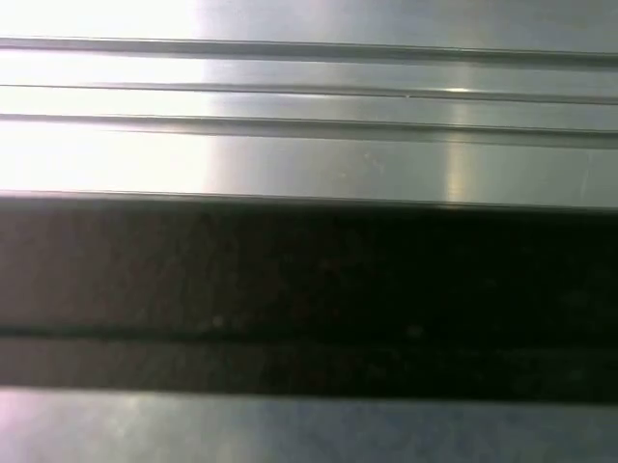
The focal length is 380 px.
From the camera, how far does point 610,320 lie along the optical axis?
18.3 cm

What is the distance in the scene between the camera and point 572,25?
19.3 cm

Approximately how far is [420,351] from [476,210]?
7.7 cm

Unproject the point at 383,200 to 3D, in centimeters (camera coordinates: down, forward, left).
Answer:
(-1.9, 19.8, -3.9)

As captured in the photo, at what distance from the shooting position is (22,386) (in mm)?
181

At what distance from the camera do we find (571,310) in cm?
18.4

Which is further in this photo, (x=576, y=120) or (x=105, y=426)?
(x=576, y=120)

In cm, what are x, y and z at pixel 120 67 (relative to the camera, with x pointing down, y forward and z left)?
(-9.0, 20.0, 9.9)

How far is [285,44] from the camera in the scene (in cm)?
19.8

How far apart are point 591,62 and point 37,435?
329mm

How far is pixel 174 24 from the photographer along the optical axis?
0.646 feet

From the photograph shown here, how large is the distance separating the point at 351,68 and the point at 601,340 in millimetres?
182

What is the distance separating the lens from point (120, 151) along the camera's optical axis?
0.666 ft

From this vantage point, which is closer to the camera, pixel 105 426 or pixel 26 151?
pixel 105 426

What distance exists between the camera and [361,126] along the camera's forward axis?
201 millimetres

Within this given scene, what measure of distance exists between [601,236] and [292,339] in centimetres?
16.3
